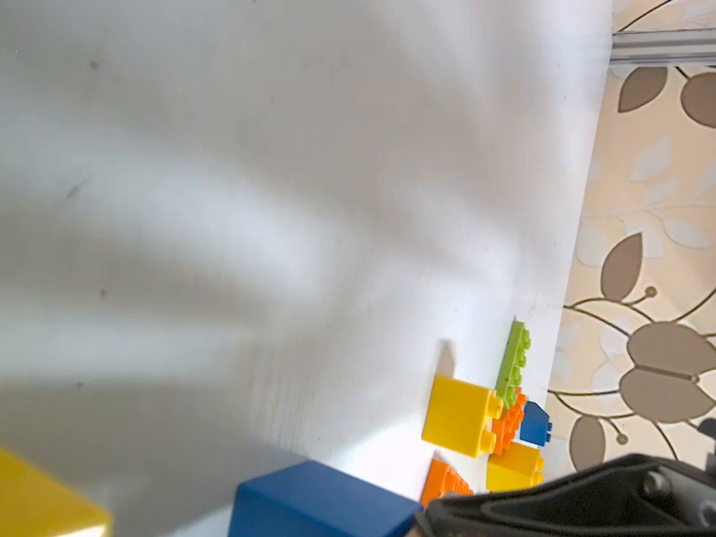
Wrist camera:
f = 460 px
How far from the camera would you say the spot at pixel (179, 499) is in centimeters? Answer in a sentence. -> The camera sees the spot at pixel (179, 499) at a depth of 9.6 cm.
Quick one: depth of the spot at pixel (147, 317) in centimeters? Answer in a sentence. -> The photo places the spot at pixel (147, 317) at a depth of 8.5 cm.
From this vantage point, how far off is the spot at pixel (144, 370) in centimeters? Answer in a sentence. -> Seen from the camera, the spot at pixel (144, 370) lies at a depth of 8.6 cm.
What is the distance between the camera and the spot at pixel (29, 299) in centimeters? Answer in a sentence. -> The spot at pixel (29, 299) has a depth from the camera of 6.9 cm.
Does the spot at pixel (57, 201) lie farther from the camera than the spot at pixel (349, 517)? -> No
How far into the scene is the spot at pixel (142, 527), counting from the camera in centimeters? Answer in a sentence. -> Seen from the camera, the spot at pixel (142, 527) lies at a depth of 8.9 cm.
